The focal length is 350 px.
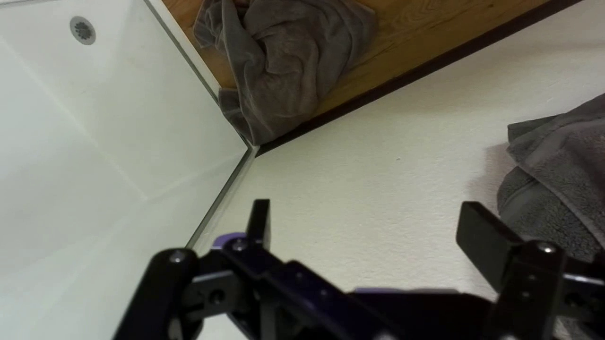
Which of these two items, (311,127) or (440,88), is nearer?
(440,88)

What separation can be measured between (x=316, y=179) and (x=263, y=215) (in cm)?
86.6

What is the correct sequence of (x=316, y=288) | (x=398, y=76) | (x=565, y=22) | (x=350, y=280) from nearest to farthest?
1. (x=316, y=288)
2. (x=350, y=280)
3. (x=565, y=22)
4. (x=398, y=76)

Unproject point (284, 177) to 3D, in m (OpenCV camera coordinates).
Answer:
(-0.063, 0.020, 1.149)

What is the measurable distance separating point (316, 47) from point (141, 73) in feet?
2.10

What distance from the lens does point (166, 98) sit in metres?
1.32

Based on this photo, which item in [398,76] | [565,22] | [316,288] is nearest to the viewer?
[316,288]

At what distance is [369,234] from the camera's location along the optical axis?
666 mm

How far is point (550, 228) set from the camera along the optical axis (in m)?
0.35

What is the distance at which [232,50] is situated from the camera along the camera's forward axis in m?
1.29

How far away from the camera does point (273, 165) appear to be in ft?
4.29

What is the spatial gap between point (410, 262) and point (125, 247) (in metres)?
0.79

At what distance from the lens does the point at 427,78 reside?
1198 millimetres

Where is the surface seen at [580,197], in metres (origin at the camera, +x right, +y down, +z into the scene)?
(0.283, 0.026, 0.354)

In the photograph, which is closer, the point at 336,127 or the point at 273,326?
the point at 273,326

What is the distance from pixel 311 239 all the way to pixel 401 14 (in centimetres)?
90.4

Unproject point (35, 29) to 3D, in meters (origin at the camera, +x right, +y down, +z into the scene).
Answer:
(-0.762, -0.406, 0.987)

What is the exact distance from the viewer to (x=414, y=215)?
0.64m

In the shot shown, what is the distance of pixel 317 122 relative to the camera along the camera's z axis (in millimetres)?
1443

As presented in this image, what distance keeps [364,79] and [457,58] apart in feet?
1.10

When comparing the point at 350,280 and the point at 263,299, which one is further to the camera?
the point at 350,280

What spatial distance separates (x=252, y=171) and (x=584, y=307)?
1.30 m

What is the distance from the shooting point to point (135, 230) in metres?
1.02
